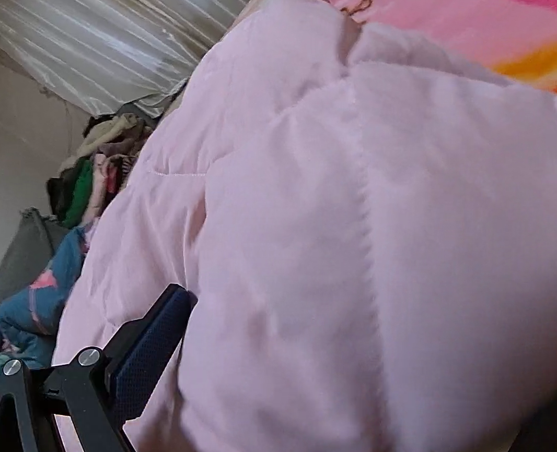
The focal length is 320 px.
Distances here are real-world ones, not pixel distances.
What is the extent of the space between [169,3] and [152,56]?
43.9 cm

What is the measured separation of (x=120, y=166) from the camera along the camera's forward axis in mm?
1921

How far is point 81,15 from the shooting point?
68.86 inches

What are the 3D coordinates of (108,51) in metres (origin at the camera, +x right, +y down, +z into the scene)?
(-1.411, -1.328, 2.016)

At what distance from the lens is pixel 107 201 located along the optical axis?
1.86 meters

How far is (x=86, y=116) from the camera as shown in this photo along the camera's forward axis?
2.27 m

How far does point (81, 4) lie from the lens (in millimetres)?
1693

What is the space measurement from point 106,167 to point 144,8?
123.9 cm

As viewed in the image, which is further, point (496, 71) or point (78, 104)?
point (78, 104)

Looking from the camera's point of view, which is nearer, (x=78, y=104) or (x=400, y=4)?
(x=400, y=4)

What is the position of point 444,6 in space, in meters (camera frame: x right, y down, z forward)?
(0.110, -0.151, 0.160)

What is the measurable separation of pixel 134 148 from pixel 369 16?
7.217 feet

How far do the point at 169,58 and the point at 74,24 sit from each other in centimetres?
91.4

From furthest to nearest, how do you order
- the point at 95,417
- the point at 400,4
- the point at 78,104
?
the point at 78,104 > the point at 400,4 > the point at 95,417

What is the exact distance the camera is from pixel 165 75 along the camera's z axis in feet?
7.50

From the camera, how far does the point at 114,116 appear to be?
222.3 cm

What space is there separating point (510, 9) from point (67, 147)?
307.3cm

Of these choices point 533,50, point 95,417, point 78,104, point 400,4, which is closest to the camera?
point 95,417

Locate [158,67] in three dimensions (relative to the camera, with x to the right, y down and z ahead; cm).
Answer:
(-100.6, -124.0, 222.7)

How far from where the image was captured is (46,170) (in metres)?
2.35

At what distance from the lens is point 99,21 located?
1.83 meters

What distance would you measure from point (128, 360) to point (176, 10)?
2591 mm
